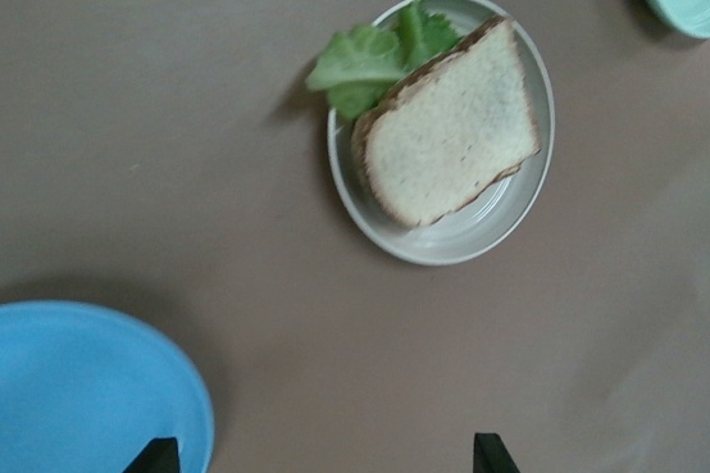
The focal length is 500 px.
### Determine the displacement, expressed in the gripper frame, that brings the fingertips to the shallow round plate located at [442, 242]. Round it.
Right: 3 inches, then up: 2 inches, then forward: 10 inches.

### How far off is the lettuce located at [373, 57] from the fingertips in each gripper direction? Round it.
Right: 1 inch, then up: 7 inches, then forward: 7 inches.

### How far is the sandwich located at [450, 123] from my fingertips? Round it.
~10 inches.

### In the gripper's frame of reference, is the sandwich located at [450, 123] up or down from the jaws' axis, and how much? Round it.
The gripper's vertical error to the sandwich located at [450, 123], expressed in its own frame, is 5 inches up.

